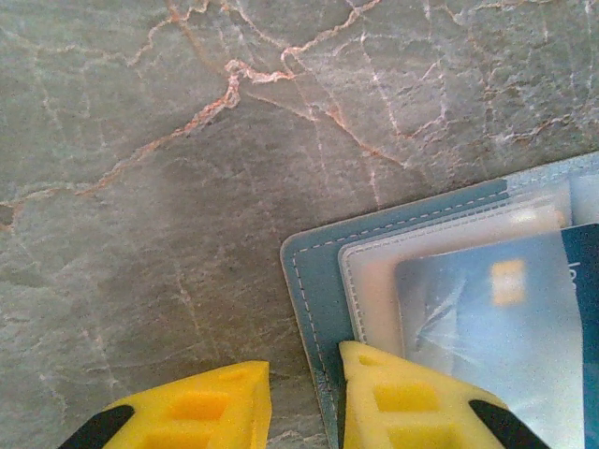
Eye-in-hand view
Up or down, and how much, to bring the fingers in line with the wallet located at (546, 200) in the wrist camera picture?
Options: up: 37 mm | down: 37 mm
up: 37 mm
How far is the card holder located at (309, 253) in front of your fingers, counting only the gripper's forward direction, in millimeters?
8 mm.
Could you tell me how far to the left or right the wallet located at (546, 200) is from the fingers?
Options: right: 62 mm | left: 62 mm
right: 62 mm
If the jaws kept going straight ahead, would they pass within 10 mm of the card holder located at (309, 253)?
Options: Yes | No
No
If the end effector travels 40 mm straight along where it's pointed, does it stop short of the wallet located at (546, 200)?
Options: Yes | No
No
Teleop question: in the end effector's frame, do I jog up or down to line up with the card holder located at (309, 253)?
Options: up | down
up
